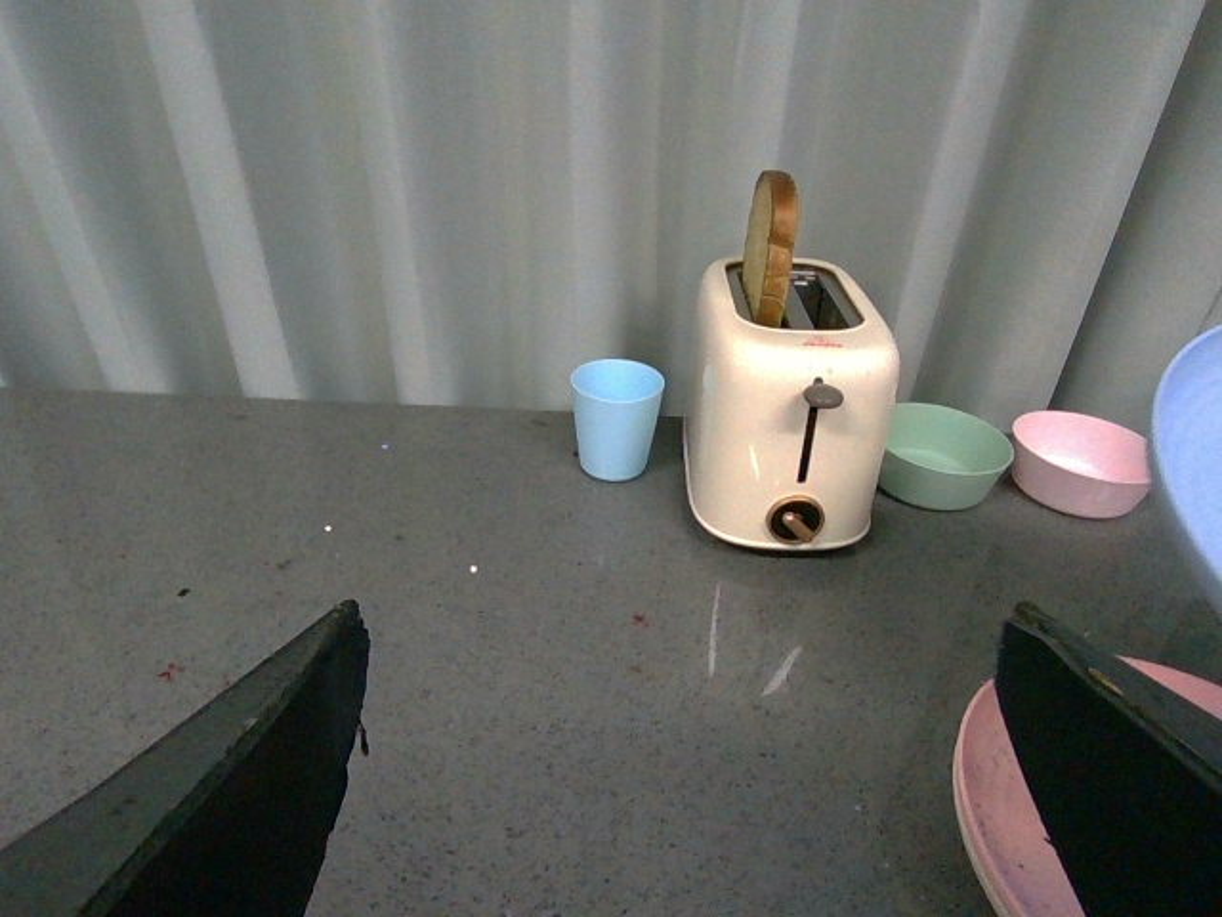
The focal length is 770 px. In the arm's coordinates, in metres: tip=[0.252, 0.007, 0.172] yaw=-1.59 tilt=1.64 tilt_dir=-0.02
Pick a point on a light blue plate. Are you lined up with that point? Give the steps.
Light blue plate: at (1186, 434)
Going straight down, the gripper lands: below the image
Error right in the image ≈ 0.218 m
Error up in the image ≈ 0.186 m
Image right, in the arm's axes = (cos(yaw), sin(yaw)) = (cos(-1.59), sin(-1.59)) = (-0.019, -1.000)
Image up, in the arm's axes = (-sin(yaw), cos(yaw)) = (1.000, -0.019)
Move = error right * image right + error up * image up = 0.218 * (-0.019, -1.000) + 0.186 * (1.000, -0.019) = (0.182, -0.222) m
New position = tip + move = (0.252, 0.007) + (0.182, -0.222) = (0.434, -0.215) m
Length of the move = sqrt(0.182^2 + (-0.222)^2) = 0.287 m
Lined up (within 0.02 m)? 0.287 >= 0.02, so no
